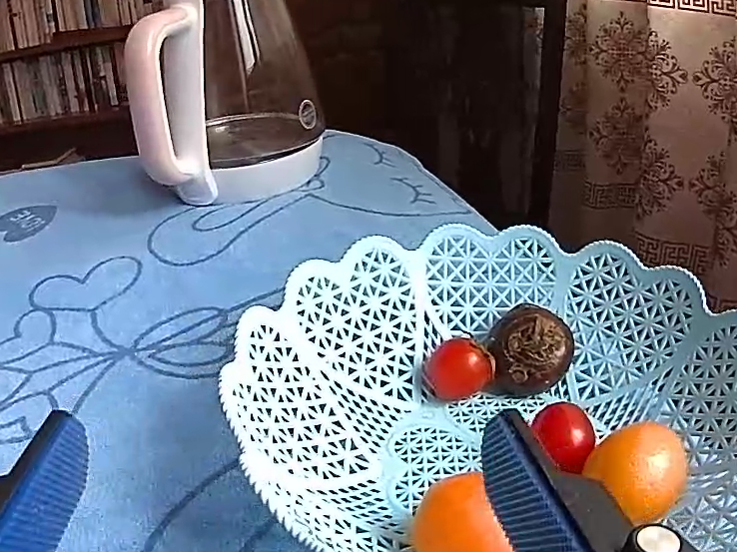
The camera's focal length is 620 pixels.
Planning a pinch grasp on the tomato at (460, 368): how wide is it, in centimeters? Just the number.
3.0
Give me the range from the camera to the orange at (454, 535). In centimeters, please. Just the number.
16.4
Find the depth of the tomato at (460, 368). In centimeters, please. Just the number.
24.9
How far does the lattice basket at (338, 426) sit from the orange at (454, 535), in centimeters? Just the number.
7.7
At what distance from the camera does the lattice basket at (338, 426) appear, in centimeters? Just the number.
23.3
